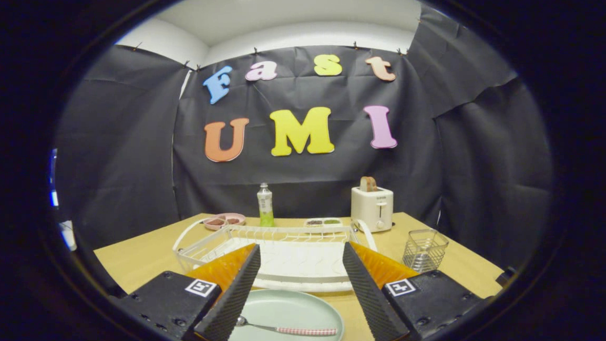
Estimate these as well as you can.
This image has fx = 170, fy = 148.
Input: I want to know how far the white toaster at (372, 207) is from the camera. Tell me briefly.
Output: Roughly 52.4 cm.
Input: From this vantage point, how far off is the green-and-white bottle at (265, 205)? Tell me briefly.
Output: 62.5 cm, roughly.
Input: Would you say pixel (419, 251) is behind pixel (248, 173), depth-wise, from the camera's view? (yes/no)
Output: No
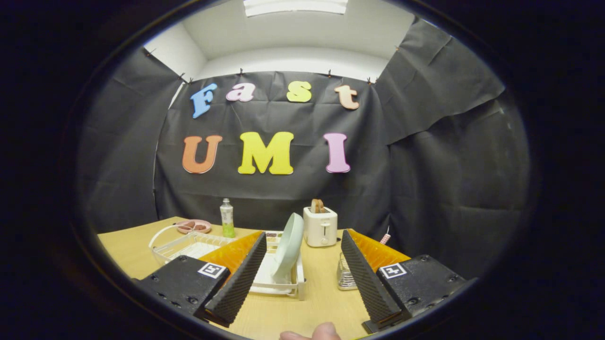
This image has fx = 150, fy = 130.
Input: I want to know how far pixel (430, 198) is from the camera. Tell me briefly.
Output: Roughly 58.6 cm.
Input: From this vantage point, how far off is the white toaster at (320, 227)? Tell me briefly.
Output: 55.9 cm, roughly.
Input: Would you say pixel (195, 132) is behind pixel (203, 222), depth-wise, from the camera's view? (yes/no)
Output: Yes
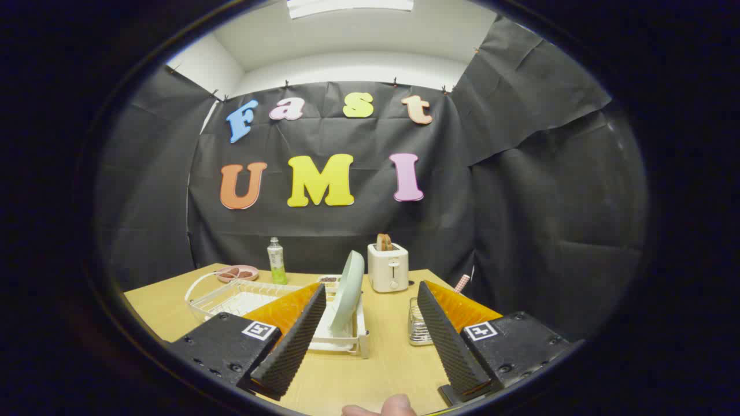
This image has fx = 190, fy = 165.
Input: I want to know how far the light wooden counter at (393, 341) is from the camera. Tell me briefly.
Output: Roughly 29.0 cm.
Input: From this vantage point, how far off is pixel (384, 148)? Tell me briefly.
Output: 98.0 cm, roughly.
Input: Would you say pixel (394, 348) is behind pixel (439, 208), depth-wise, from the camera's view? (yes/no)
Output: No
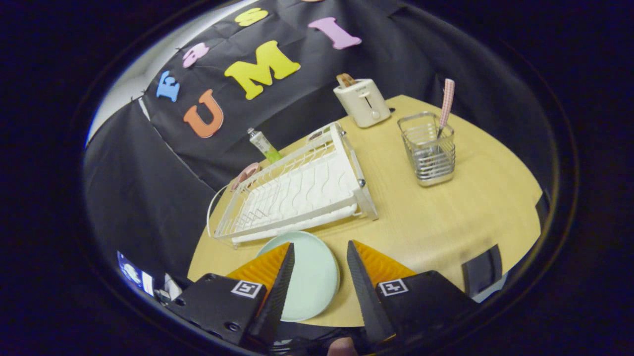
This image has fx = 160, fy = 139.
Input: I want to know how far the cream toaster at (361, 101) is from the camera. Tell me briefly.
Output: Roughly 41.6 cm.
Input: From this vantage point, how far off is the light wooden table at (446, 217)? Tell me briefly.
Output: 17.1 cm, roughly.
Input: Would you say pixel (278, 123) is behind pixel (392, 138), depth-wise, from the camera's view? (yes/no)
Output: Yes
